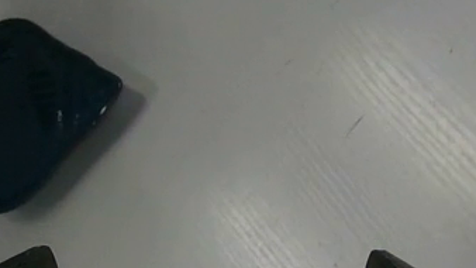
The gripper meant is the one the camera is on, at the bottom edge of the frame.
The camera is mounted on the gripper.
L/R offset to the blue plate at <21, 96> from the tips?
Left by 160 mm
What forward distance along the tool axis separates the fingertips from the blue plate at <21, 96>?
Around 255 mm
